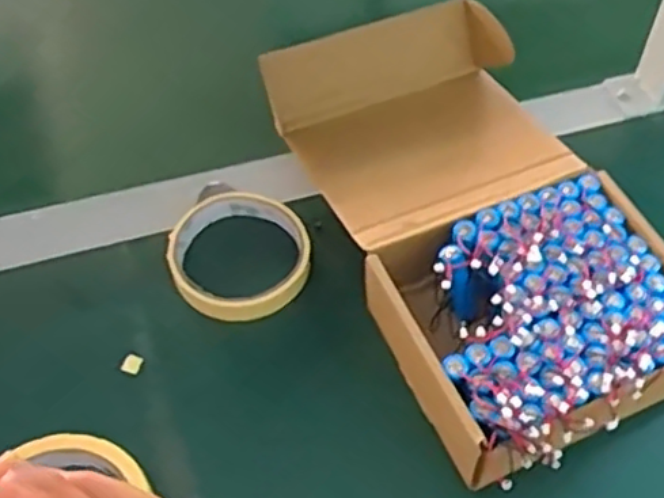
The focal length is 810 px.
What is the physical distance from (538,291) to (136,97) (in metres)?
0.634

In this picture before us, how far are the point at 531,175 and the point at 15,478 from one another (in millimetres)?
348

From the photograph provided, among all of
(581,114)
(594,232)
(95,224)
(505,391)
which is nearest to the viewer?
(505,391)

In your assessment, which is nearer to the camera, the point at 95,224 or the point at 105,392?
the point at 105,392

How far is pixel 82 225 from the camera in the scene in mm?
535

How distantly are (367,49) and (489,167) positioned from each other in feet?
0.457

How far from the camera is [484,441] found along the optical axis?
15.19 inches

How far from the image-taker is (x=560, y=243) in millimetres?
460

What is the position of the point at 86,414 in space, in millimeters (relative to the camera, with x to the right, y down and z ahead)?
(-139, 95, 474)

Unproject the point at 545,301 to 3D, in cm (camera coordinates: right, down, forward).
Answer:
(11.7, 2.9, 43.4)

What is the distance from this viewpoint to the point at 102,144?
3.152ft

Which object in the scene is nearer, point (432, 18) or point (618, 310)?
point (618, 310)

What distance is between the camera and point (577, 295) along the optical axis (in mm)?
438

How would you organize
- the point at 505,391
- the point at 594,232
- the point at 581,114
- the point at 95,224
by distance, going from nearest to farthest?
1. the point at 505,391
2. the point at 594,232
3. the point at 95,224
4. the point at 581,114

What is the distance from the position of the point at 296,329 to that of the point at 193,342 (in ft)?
0.203

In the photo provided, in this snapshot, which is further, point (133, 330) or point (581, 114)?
point (581, 114)

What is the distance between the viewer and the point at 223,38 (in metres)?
0.951

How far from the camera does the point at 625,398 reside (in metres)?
0.406

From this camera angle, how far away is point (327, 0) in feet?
3.267

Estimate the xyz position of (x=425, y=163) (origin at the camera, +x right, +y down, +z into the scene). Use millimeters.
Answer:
(61, -56, 526)

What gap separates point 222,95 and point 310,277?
1.768 ft

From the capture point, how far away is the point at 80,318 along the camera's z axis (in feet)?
1.641

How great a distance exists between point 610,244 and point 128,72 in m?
0.626
